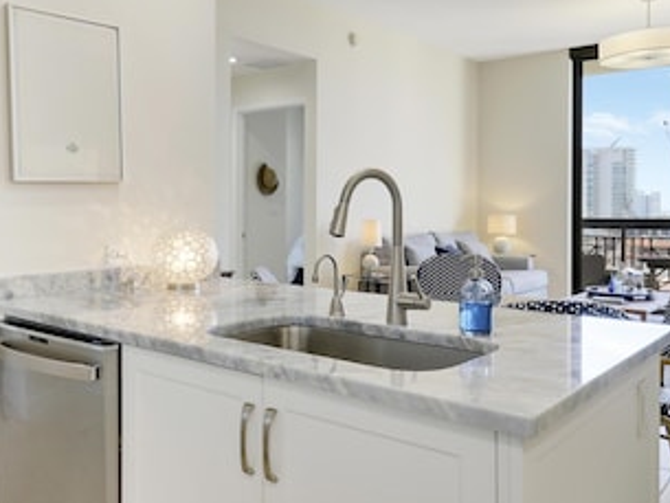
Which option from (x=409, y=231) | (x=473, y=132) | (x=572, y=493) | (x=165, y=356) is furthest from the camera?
(x=473, y=132)

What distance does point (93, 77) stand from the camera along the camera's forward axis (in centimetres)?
236

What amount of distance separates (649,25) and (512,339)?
598 cm

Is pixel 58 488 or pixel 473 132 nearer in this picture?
pixel 58 488

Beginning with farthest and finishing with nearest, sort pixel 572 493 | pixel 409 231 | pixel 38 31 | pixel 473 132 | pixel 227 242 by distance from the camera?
pixel 473 132 > pixel 409 231 > pixel 227 242 > pixel 38 31 > pixel 572 493

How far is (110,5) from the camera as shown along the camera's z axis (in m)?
2.41

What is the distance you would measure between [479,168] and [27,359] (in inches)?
276

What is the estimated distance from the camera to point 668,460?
354 centimetres

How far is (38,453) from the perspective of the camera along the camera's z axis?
6.27 ft

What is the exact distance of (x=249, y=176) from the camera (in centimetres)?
762

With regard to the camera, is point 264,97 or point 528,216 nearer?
point 264,97

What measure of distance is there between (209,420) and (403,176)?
5.60 meters

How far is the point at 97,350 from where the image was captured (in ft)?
5.66

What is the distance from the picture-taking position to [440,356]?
1.73 meters

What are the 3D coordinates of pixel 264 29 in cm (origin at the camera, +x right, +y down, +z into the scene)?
(-55, -172, 522)

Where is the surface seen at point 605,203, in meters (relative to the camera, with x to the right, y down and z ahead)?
(2.93, -0.55, 7.84)

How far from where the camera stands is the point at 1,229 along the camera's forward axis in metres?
2.12

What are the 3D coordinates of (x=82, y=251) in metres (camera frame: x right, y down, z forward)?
(-0.89, 0.00, 2.36)

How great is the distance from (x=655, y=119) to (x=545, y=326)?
6.53 metres

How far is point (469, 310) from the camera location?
5.64 ft

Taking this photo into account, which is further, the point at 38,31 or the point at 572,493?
the point at 38,31

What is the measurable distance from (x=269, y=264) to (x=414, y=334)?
20.4 ft

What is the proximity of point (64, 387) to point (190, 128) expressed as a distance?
1302 mm
